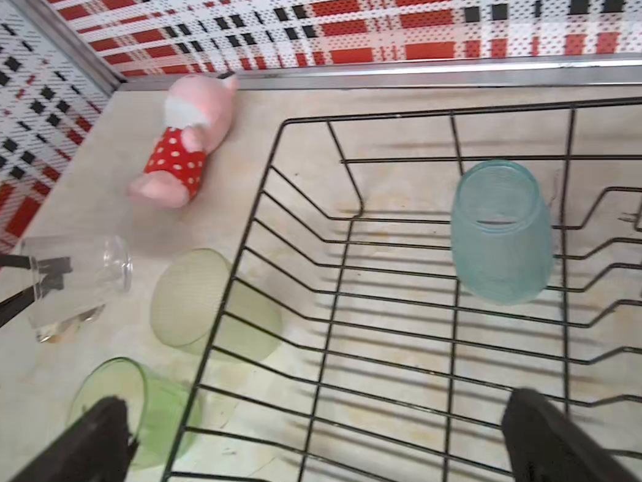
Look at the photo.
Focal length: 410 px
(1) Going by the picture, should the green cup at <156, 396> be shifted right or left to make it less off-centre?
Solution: Right.
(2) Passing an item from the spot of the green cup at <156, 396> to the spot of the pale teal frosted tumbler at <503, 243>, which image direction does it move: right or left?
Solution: Right.
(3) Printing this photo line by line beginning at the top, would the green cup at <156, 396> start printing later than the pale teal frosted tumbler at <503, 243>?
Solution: Yes.
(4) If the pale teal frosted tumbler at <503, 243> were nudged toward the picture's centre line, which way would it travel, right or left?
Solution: Left.
